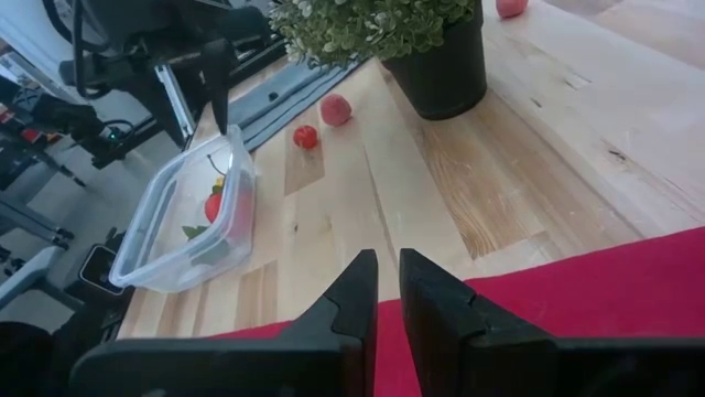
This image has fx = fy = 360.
Q: As seen in the photo, which lies farther from the camera: pixel <449, 175> or pixel <590, 169>?
A: pixel <449, 175>
Q: What's the depth to pixel <144, 79>, in m? Leave out the unit.
A: 0.33
Q: closer one? pixel <120, 202> / pixel <389, 244>
A: pixel <389, 244>
Q: Distance from pixel <507, 340> to pixel <590, 169>, in m? Leave out the unit.
A: 0.20
Q: How far back from the lens is pixel <507, 340>, in m? Leave out the unit.
A: 0.05
Q: Please tell me the depth of pixel <235, 313> as seen from the camera. I need it in m. Leave out the unit.
A: 0.27
